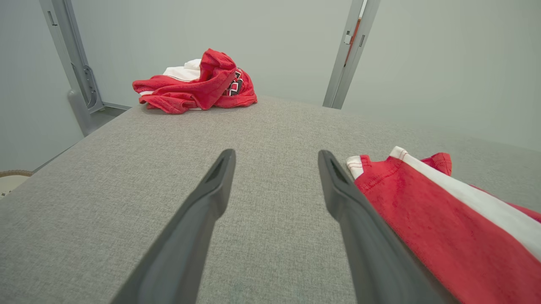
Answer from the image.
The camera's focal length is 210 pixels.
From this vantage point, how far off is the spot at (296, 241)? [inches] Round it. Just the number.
8

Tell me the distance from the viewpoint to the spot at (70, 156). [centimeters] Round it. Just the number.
26

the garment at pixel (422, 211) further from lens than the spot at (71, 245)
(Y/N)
Y

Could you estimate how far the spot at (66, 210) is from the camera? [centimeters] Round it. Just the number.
19

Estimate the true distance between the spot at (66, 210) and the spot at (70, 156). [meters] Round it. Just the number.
0.10

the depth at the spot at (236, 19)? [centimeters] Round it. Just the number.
66

